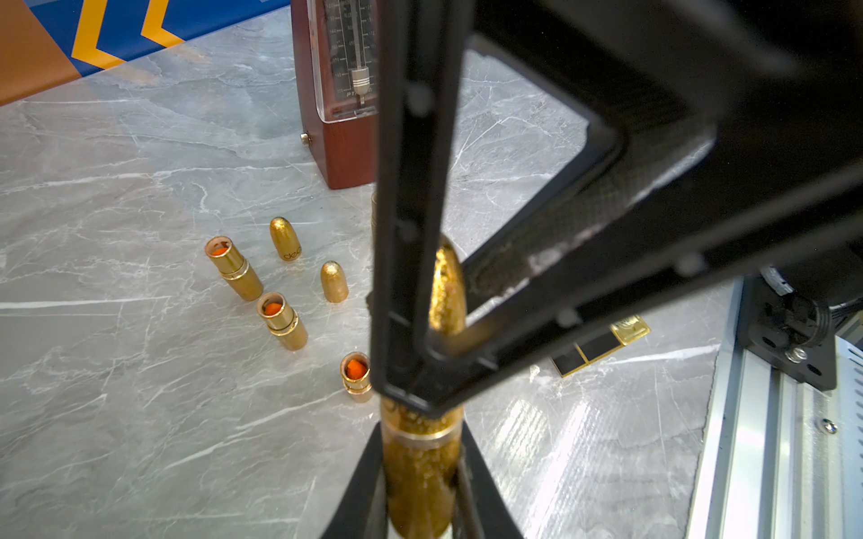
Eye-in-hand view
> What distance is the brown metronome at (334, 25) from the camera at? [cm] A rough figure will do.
23 cm
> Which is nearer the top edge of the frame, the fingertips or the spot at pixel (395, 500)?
the fingertips
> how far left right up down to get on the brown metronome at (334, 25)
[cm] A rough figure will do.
left by 7 cm; up by 14 cm
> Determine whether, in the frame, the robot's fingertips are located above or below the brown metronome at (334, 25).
below
